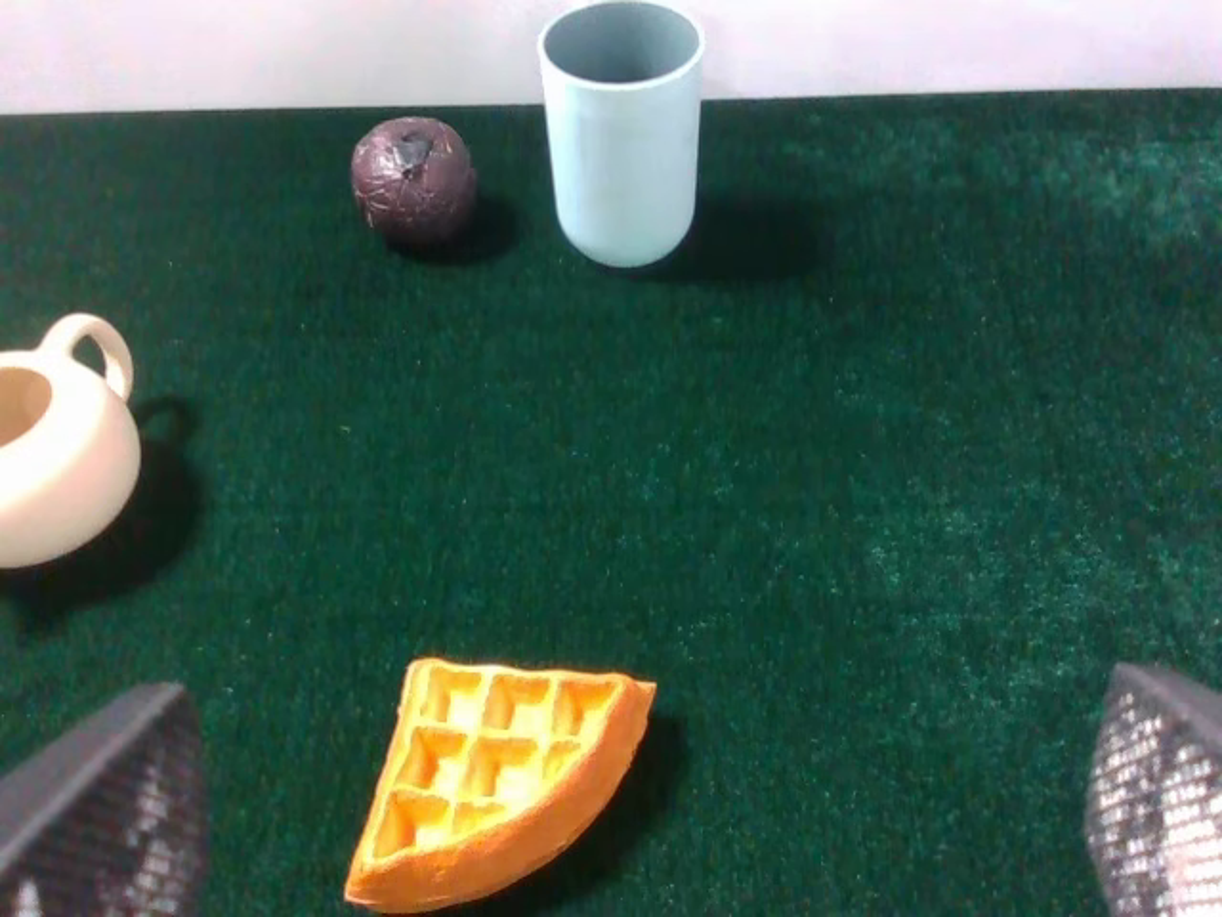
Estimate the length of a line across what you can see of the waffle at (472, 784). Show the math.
Physical span ≈ 6.9 cm
Opposite edges: (386, 759), (595, 820)
Span in pixels = √((595 - 386)² + (820 - 759)²) = 218 px
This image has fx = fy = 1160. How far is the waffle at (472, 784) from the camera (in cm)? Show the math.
Depth = focal length × physical span / span in pixels = 1160 × 6.9 / 218 = 36.7 cm
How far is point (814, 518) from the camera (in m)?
0.469
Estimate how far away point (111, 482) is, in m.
0.452
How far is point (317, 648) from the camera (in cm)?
43.5
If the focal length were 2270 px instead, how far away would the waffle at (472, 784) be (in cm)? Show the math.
Depth = focal length × physical span / span in pixels = 2270 × 6.9 / 218 = 71.8 cm
